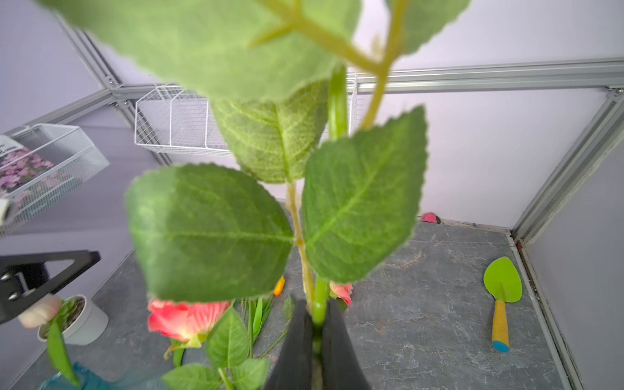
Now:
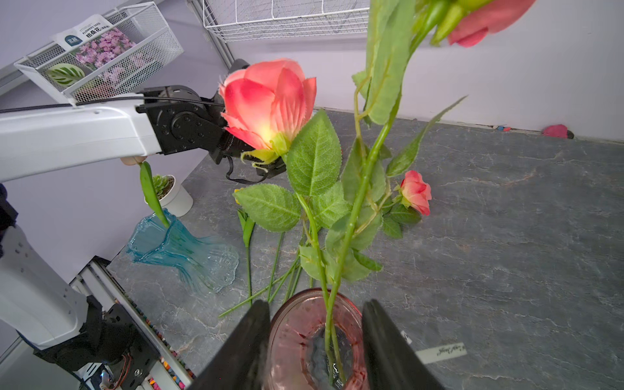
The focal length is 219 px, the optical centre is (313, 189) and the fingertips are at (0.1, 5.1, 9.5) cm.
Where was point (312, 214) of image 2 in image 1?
[230, 382]
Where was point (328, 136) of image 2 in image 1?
[237, 326]
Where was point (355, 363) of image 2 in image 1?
out of view
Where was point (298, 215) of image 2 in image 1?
[219, 384]
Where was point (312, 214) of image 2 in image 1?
[230, 383]
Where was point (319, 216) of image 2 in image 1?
[237, 383]
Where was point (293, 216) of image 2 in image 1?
[214, 385]
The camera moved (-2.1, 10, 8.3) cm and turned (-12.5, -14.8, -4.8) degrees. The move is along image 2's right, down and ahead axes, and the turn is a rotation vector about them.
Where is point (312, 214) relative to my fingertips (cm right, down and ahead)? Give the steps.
Same point in image 1: (230, 382)
Lens distortion: small, but non-square pixels can throw off triangulation
Estimated depth ≈ 17.2 cm
Right of the camera ≈ -0.1 cm
Down from the camera ≈ 1.8 cm
From the fingertips = (right, down, depth) - fingertips = (-0.1, 1.8, 17.2) - (0.1, 5.1, 9.5) = (-0.2, -3.3, 7.7) cm
Between the fingers? no
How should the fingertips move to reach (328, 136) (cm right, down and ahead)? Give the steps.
Same point in image 1: (237, 326)
Lens distortion: small, but non-square pixels can throw off triangulation
Estimated depth ≈ 14.8 cm
Right of the camera ≈ 1.0 cm
Down from the camera ≈ -3.3 cm
From the fingertips = (right, down, depth) - fingertips = (1.0, -3.3, 14.8) - (0.1, 5.1, 9.5) = (0.9, -8.4, 5.3) cm
Between the fingers? no
